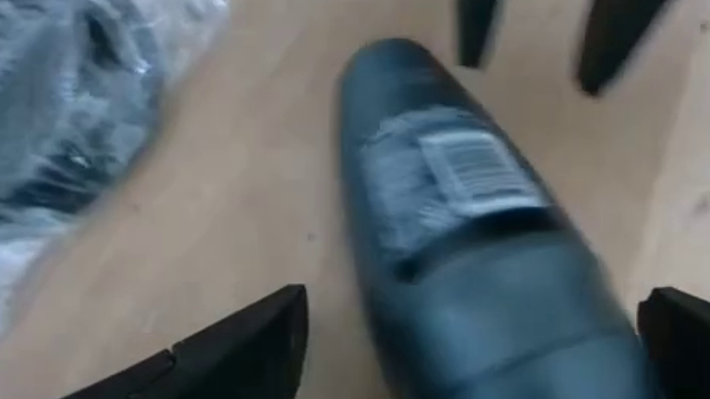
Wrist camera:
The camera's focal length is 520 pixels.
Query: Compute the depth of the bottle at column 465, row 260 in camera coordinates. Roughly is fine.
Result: 3 in
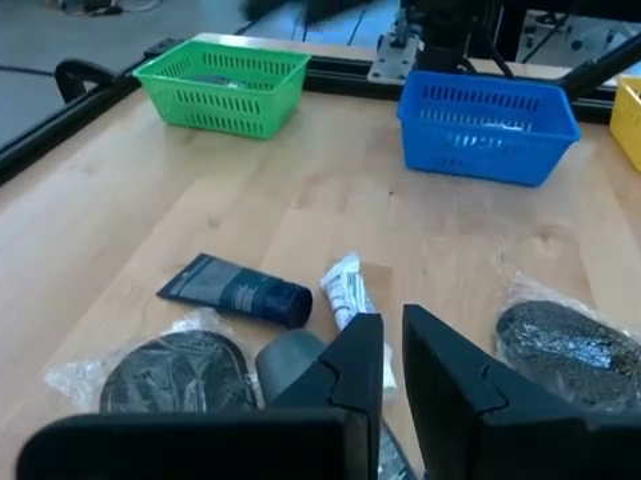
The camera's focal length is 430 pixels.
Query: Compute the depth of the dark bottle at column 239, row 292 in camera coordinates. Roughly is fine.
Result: 10 in
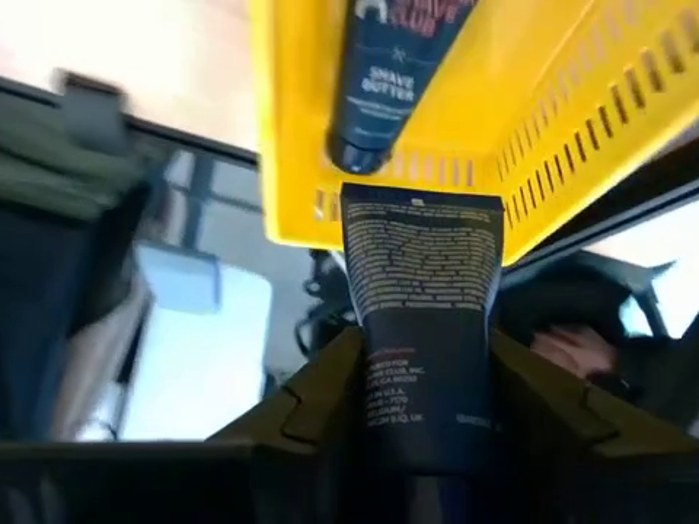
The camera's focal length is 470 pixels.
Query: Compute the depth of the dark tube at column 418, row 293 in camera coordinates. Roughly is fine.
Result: 3 in
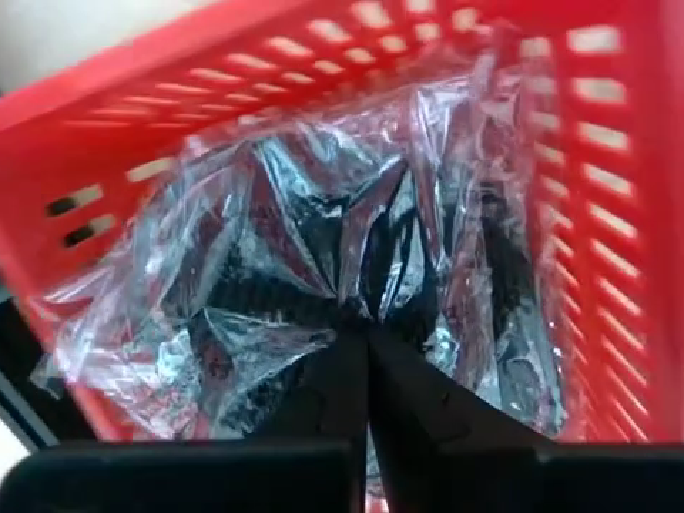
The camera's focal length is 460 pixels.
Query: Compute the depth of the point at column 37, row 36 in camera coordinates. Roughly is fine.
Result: 5 in
